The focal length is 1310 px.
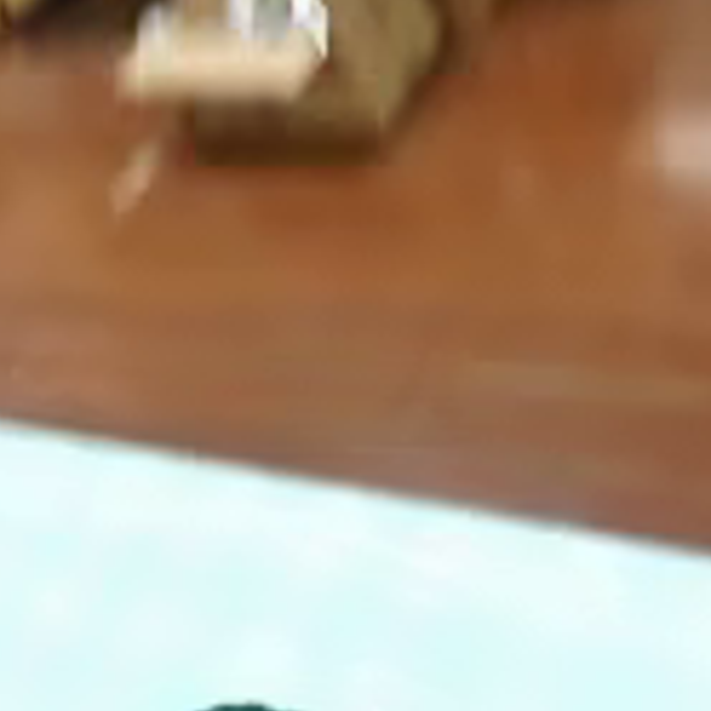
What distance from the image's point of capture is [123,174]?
1037 millimetres

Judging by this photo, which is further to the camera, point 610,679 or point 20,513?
point 20,513

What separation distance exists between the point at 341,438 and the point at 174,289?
212 millimetres

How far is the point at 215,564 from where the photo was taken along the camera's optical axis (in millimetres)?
743

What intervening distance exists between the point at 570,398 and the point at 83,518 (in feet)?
1.014

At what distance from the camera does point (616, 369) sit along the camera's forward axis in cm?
72.5

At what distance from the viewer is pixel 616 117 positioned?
0.859m

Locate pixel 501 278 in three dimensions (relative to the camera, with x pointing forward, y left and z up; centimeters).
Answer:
(80.6, -8.7, 4.6)

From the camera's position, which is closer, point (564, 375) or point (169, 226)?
point (564, 375)

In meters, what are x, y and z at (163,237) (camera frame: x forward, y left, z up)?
(0.963, 0.139, 0.085)

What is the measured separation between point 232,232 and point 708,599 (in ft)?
1.491

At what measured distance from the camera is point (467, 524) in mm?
695

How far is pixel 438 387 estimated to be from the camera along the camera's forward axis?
30.17 inches

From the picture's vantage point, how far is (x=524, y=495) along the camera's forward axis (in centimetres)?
69.3

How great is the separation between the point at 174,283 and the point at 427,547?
319mm

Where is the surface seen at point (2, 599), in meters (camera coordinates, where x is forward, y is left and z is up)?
(0.791, 0.217, -0.149)

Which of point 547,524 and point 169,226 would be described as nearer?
point 547,524

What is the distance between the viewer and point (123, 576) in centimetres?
76.5

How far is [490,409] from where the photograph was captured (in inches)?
29.14

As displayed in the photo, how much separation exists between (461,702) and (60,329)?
45.3 centimetres

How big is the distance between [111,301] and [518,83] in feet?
1.041
